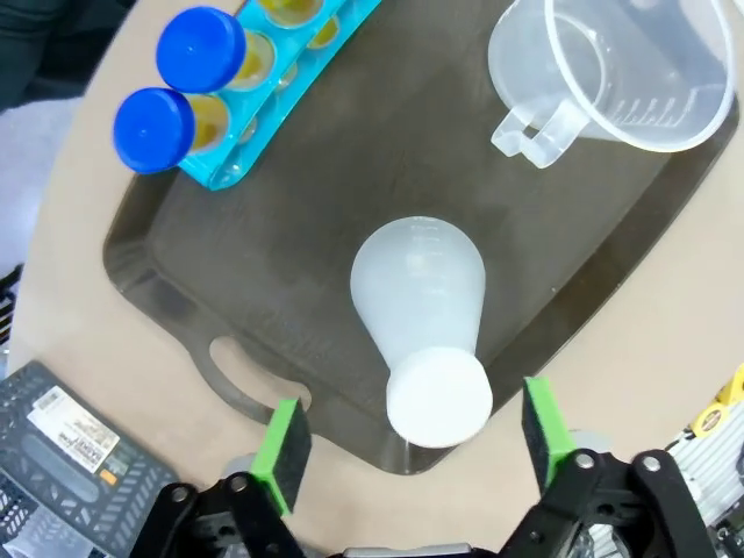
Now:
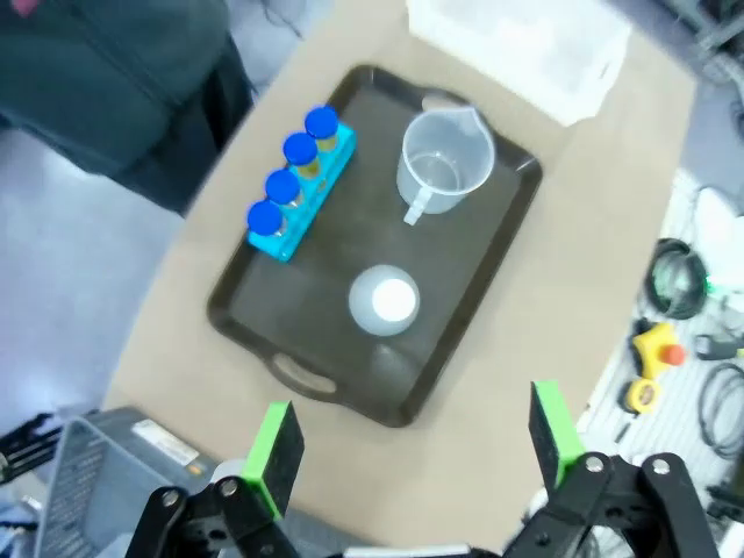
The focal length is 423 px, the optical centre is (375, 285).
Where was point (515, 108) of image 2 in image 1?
out of view
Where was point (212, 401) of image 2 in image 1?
[133, 380]
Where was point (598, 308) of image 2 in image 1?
[727, 339]
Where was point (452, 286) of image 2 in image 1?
[548, 273]
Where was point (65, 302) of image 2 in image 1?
[48, 144]
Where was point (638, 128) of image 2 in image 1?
out of view
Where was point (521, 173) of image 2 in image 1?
hidden
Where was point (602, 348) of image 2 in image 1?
[709, 391]
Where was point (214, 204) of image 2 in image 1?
[127, 63]
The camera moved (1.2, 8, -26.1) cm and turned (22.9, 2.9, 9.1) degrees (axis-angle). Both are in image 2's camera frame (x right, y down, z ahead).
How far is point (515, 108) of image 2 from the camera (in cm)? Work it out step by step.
In image 1: out of view, so can't triangulate
Depth ~ 53.7 cm
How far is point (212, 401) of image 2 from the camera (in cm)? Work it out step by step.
In image 1: (133, 380)
Lens distortion: too large to triangulate
Depth ~ 50.5 cm
